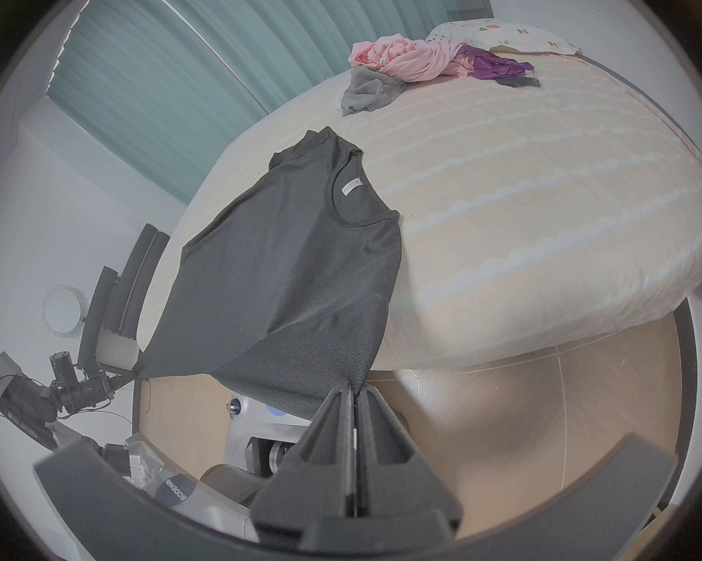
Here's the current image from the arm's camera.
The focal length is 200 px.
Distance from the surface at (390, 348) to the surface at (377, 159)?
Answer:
27.8cm
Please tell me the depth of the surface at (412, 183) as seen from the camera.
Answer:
23.8cm
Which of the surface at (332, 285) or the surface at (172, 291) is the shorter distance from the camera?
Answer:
the surface at (332, 285)
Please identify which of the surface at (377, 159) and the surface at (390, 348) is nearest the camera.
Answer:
the surface at (390, 348)
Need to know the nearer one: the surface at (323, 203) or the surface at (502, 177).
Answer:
the surface at (502, 177)
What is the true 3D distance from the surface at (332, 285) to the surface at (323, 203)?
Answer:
13.2cm
